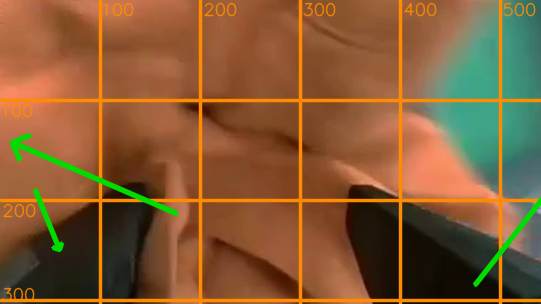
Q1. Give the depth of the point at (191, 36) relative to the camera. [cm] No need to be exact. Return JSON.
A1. {"value_cm": 9}

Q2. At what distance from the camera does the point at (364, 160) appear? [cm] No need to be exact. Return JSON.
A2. {"value_cm": 11}

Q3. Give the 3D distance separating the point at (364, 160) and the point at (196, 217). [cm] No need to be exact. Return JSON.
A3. {"value_cm": 4}

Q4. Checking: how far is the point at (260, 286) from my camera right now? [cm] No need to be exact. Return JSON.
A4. {"value_cm": 11}

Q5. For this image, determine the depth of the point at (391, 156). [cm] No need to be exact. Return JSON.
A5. {"value_cm": 11}

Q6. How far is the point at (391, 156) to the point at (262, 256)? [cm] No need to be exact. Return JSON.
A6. {"value_cm": 4}

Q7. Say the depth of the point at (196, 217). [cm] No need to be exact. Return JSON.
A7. {"value_cm": 11}

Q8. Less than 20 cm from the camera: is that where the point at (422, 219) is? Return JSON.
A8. {"value": true}

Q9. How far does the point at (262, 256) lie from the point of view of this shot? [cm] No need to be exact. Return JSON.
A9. {"value_cm": 11}

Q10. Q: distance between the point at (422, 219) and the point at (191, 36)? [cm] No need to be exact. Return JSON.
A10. {"value_cm": 5}

